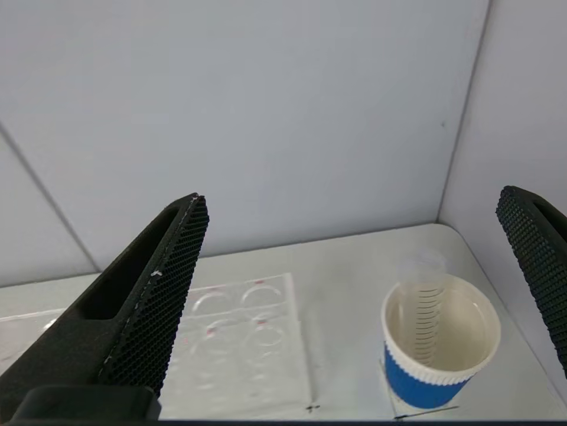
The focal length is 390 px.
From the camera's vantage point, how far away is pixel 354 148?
375 millimetres

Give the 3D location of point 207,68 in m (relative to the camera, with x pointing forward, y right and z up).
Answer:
(0.310, -0.059, 0.113)

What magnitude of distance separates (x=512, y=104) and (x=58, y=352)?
1.080ft

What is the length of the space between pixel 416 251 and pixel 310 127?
6.98 inches

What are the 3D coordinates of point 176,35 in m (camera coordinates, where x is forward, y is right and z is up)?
(0.292, -0.077, 0.130)

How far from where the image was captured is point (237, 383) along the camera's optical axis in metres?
0.316

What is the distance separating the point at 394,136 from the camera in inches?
14.59

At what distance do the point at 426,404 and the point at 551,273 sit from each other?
22.7 cm

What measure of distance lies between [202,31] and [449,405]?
343mm

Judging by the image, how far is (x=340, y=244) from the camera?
42.5 cm

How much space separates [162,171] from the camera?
369mm

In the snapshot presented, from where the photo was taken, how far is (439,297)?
10.52 inches

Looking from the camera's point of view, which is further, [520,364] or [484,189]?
[484,189]

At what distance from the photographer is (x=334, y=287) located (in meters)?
0.384

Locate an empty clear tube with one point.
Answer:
(426, 308)

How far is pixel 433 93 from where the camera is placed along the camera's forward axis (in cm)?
34.5

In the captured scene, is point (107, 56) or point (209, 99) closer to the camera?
point (107, 56)

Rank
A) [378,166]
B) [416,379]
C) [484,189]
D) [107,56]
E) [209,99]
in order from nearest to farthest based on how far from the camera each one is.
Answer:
[416,379]
[107,56]
[209,99]
[484,189]
[378,166]
